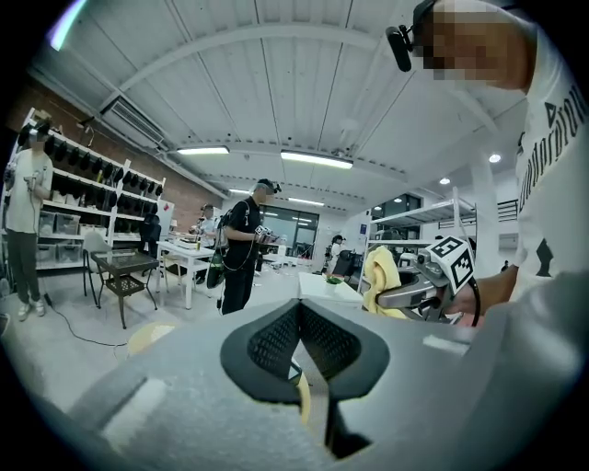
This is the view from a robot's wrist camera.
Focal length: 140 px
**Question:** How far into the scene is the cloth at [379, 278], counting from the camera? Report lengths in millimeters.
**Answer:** Roughly 215 millimeters.

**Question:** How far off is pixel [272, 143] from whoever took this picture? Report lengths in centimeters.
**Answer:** Roughly 247.3 centimeters.

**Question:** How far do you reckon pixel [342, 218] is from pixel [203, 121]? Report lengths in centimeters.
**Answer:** Roughly 500.9 centimeters.

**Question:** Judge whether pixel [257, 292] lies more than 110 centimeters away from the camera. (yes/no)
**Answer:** Yes.

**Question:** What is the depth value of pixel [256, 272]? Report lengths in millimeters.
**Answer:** Roughly 3844 millimeters.

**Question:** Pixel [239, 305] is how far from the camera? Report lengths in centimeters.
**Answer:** Roughly 126.8 centimeters.

